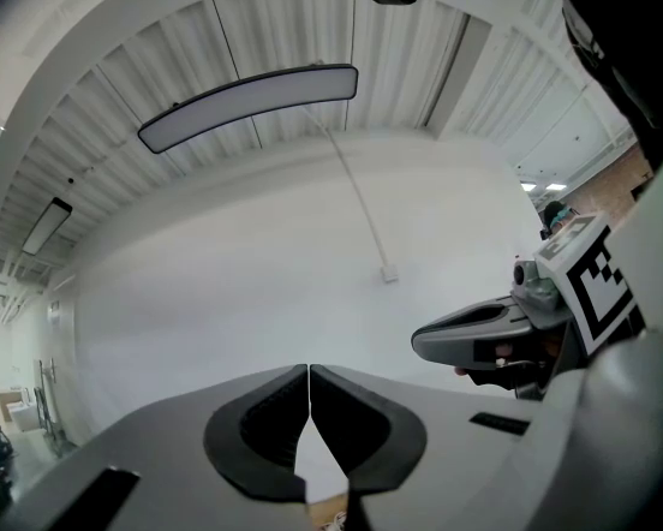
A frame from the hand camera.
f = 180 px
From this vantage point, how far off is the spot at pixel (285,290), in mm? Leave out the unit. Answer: 956
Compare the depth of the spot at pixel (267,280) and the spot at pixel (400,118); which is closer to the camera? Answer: spot at pixel (267,280)
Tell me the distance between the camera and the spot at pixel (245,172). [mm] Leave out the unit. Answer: 1178
